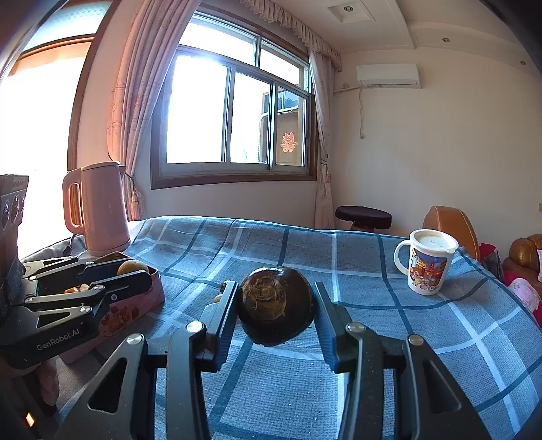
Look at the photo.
Question: To put the larger dark brown fruit @ (276, 309) at the pink kettle, which way in the frame must it move? Pick up or down.
1. down
2. up
Answer: 2

Question: Moving the larger dark brown fruit @ (276, 309) horizontally to reach the pink kettle: right or left?
1. right
2. left
Answer: 2

Question: Does sliding the larger dark brown fruit @ (276, 309) across to the lidded mug bring it closer to the camera or take it farther from the camera?
1. closer
2. farther
Answer: 2

Question: Which way across the photo must the larger dark brown fruit @ (276, 309) be dragged so that it reaches the lidded mug? Pick right or left.
1. right
2. left
Answer: 1

Question: The pink kettle is where the larger dark brown fruit @ (276, 309) needs to go. Does it have to move closer to the camera or farther from the camera?
1. closer
2. farther
Answer: 2

